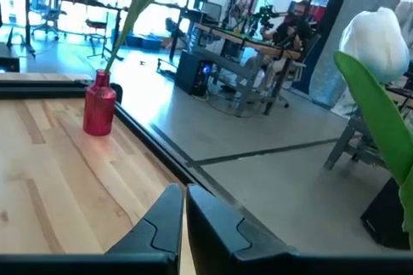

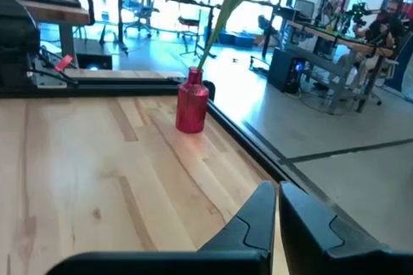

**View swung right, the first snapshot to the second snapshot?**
No.

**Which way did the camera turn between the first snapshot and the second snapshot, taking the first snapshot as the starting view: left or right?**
Left.

